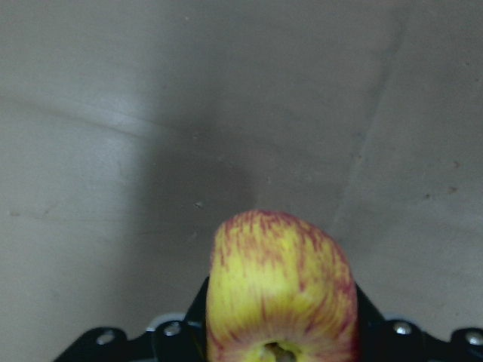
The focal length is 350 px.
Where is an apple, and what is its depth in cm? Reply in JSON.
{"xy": [282, 296], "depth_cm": 10.8}
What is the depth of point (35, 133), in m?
0.211
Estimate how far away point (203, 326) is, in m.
0.112
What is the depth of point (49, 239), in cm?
22.7
